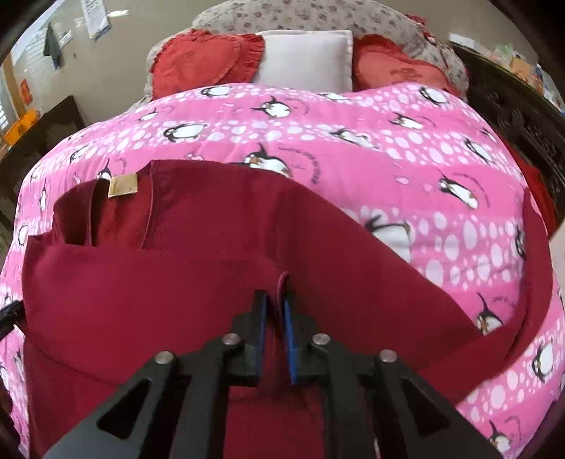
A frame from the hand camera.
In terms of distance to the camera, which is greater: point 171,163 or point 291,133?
The more distant is point 291,133.
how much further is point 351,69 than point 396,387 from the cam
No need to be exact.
434 millimeters farther.
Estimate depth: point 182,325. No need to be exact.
Point 182,325 sits about 116 millimeters away.
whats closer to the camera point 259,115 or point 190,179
Point 190,179, I think.
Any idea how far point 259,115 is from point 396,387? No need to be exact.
Close to 283 millimeters.
